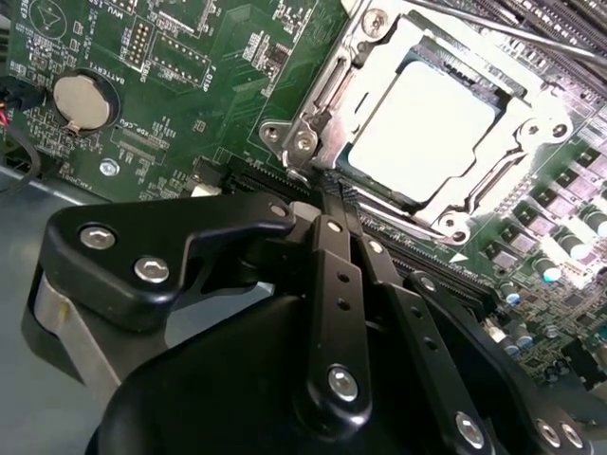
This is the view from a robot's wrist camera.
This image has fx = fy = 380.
Relative to the camera, the spot at pixel (151, 354) sits at a depth of 7 cm.
Of the spot at pixel (146, 148) and the spot at pixel (532, 61), the one sitting further away is the spot at pixel (146, 148).
Between the spot at pixel (432, 191) and the spot at pixel (454, 407), the one that comes first in depth is the spot at pixel (454, 407).
The camera is separated from the spot at pixel (462, 43) by 12 cm.
The camera sees the spot at pixel (17, 29) at a depth of 13 cm.
distance from the spot at pixel (151, 354) to the spot at pixel (462, 43) is roughly 13 cm
